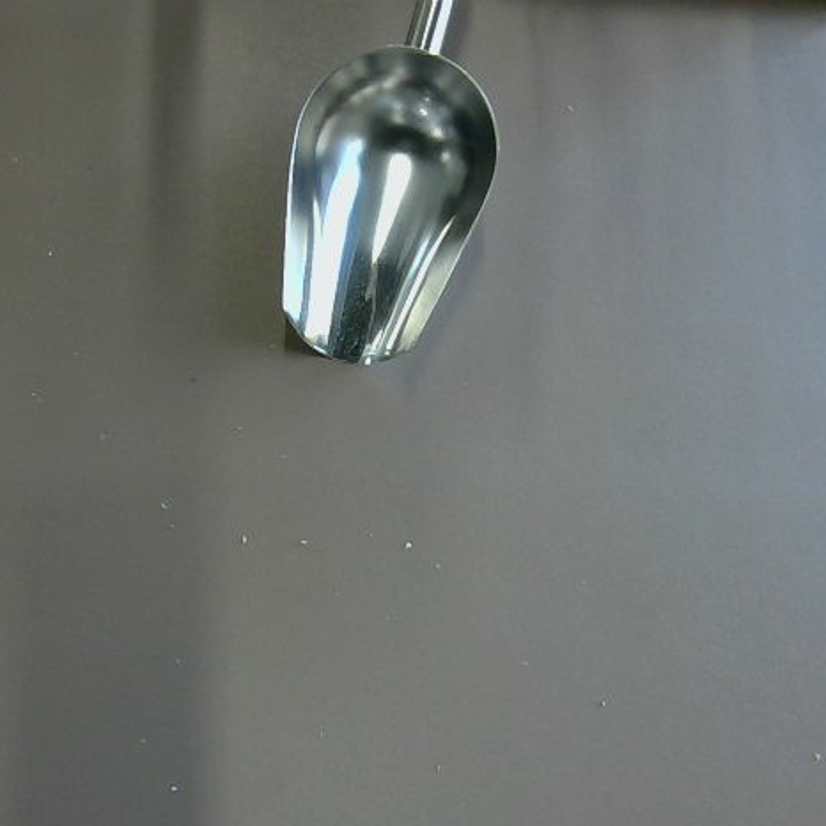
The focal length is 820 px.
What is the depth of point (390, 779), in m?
0.389
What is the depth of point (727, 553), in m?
0.407
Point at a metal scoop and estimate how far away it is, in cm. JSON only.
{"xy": [390, 204], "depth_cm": 39.9}
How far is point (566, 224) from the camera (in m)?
0.423
